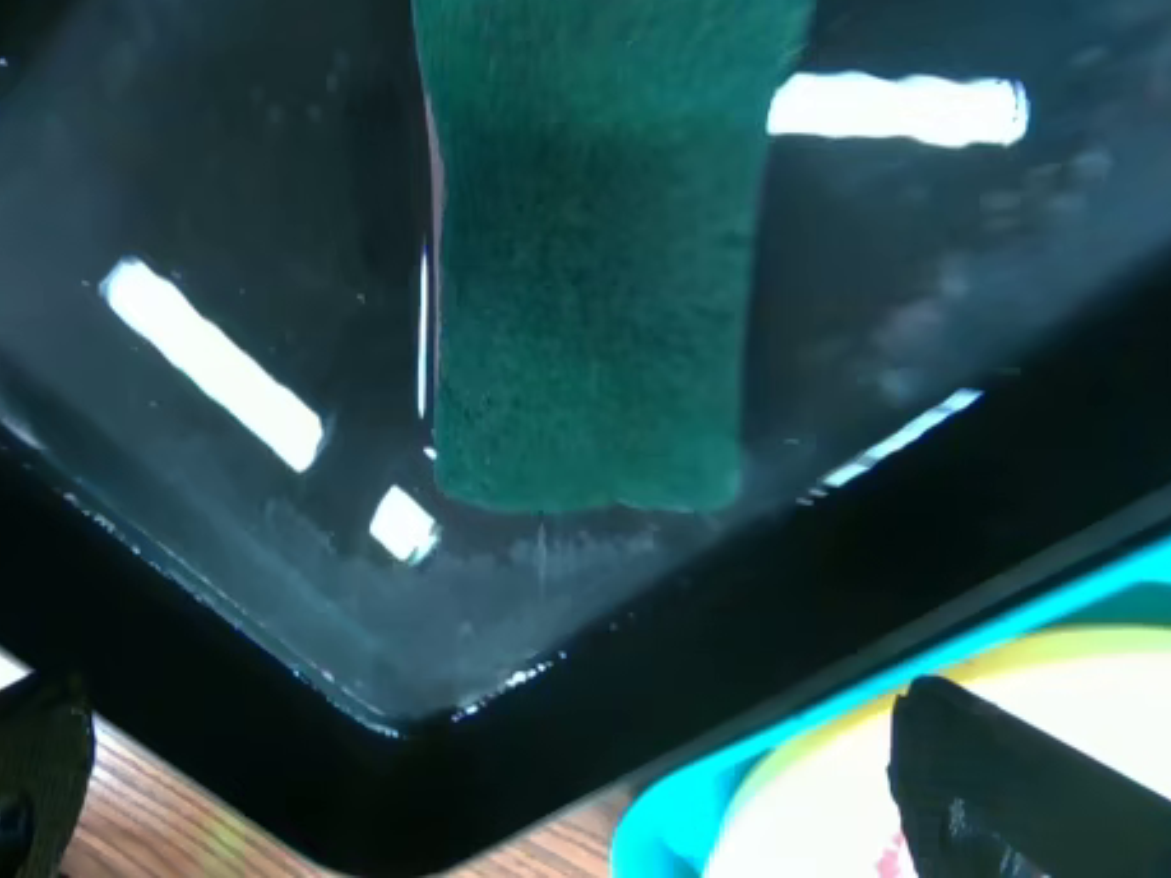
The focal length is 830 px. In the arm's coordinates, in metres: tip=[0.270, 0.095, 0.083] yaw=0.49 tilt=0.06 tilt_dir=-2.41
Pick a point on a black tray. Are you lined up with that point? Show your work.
Black tray: at (401, 698)
Where the gripper would land: (514, 391)
Gap right in the picture ≈ -0.028 m
Gap up in the picture ≈ -0.091 m
Picture right, in the arm's axes = (cos(yaw), sin(yaw)) = (cos(0.49), sin(0.49)) = (0.882, 0.471)
Picture up, in the arm's axes = (-sin(yaw), cos(yaw)) = (-0.471, 0.882)
Move = gap right × picture right + gap up × picture up = -0.028 × (0.882, 0.471) + (-0.091) × (-0.471, 0.882) = (0.018, -0.093) m
New position = tip + move = (0.270, 0.095) + (0.018, -0.093) = (0.288, 0.002) m
Distance to move = √(0.018² + (-0.093)²) = 0.095 m
Lined up (within 0.02 m)? 0.095 ≥ 0.02, so no
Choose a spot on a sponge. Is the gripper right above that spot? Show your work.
Sponge: at (618, 177)
Where the gripper would land: (514, 391)
Gap right in the picture ≈ 0.018 m
Gap up in the picture ≈ 0.046 m
Picture right, in the arm's axes = (cos(yaw), sin(yaw)) = (cos(0.49), sin(0.49)) = (0.882, 0.471)
Picture up, in the arm's axes = (-sin(yaw), cos(yaw)) = (-0.471, 0.882)
Move = gap right × picture right + gap up × picture up = 0.018 × (0.882, 0.471) + 0.046 × (-0.471, 0.882) = (-0.006, 0.049) m
New position = tip + move = (0.270, 0.095) + (-0.006, 0.049) = (0.264, 0.144) m
Distance to move = √((-0.006)² + 0.049²) = 0.049 m
Lined up (within 0.02 m)? 0.049 ≥ 0.02, so no
